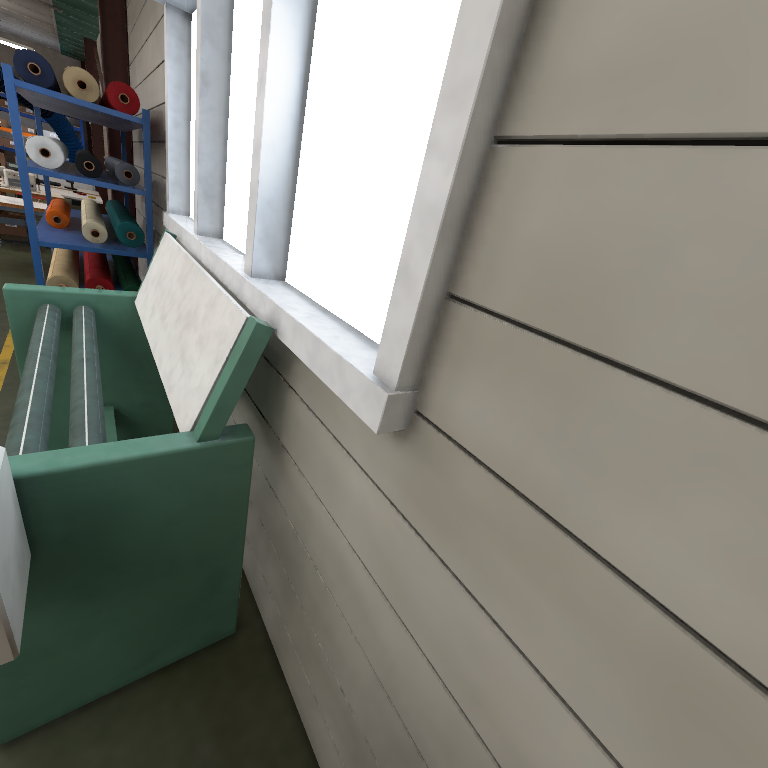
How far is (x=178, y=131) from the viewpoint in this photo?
6.407 feet

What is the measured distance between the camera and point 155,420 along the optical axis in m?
2.148

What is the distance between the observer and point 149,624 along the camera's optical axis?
43.17 inches

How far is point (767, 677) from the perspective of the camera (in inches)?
12.15

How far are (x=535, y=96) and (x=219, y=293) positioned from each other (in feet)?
3.052

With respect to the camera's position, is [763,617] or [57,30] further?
[57,30]

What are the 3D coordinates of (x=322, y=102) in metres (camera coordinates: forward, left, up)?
(0.905, 0.154, 0.705)

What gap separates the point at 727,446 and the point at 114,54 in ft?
16.780

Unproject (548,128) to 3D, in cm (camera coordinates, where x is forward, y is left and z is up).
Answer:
(41.7, -19.0, 29.5)

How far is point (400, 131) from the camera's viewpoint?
27.33 inches

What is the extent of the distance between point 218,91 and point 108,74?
10.562 ft

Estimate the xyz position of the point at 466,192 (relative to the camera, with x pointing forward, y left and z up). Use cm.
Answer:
(49.0, -11.2, 26.0)

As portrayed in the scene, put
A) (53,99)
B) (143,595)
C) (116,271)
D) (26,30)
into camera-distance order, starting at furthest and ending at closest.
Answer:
1. (26,30)
2. (116,271)
3. (53,99)
4. (143,595)

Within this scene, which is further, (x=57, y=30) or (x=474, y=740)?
(x=57, y=30)

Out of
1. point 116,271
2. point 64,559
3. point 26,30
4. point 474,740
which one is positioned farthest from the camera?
point 26,30

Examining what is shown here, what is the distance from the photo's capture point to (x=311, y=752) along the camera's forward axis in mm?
1121

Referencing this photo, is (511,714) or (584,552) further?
(511,714)

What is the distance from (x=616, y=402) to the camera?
0.383m

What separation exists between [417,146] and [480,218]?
274 mm

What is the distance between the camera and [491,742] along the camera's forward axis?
55.5 centimetres

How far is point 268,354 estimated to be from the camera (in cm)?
116.3

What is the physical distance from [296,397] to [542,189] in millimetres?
781

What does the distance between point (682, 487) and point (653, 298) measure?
183 mm
